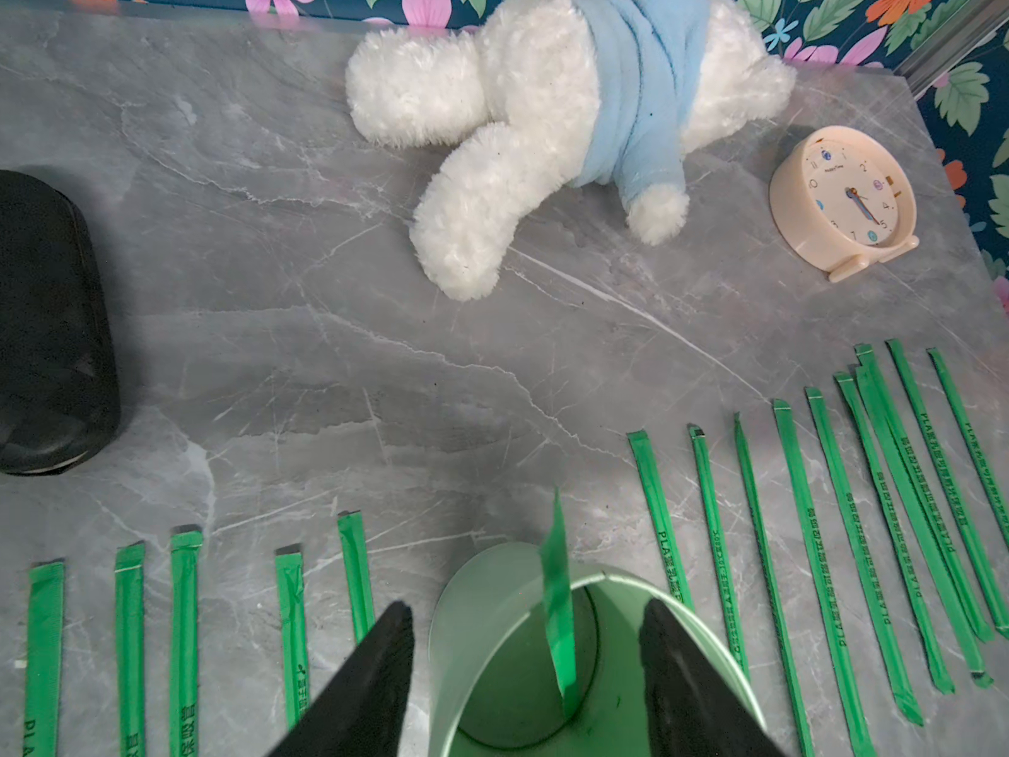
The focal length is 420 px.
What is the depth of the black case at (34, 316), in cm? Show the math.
Physical size ≈ 15.9 cm
Opposite edges: (34, 178), (34, 474)
Apparent size = 474 - 178 = 296 px
Depth = focal length * physical size / apparent size = 420 * 15.9 / 296 = 22.6 cm
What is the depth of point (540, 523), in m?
0.279
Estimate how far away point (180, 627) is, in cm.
22.4
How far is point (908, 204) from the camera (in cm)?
39.2
